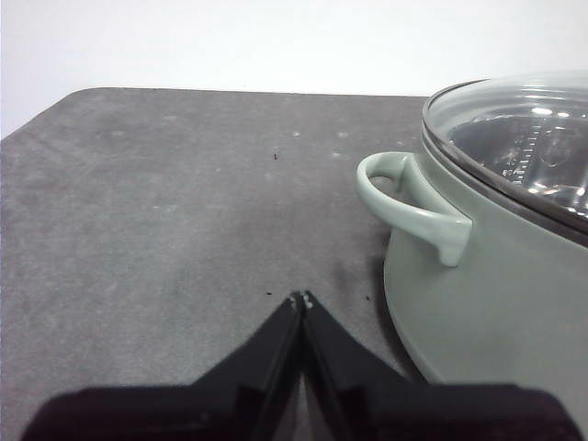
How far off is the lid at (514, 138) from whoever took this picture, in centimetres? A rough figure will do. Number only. 30
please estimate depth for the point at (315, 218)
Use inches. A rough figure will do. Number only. 16
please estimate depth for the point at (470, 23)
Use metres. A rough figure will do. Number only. 0.68
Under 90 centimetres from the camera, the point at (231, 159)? yes
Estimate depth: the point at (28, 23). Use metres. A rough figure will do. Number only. 0.67
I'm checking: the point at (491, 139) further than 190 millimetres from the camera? yes
